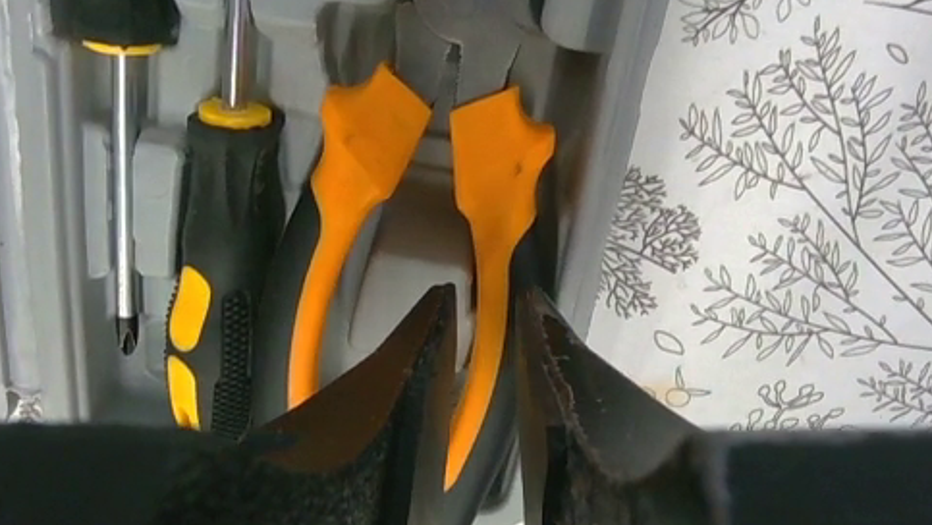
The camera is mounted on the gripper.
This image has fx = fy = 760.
**Question:** To slide the tool case at (2, 103) away from the centre of the photo, which side of it should you push on, right or left?
**Answer:** Right

**Question:** Would the tool case at (2, 103) get closer to the centre if the camera's view shifted left?
**Answer:** Yes

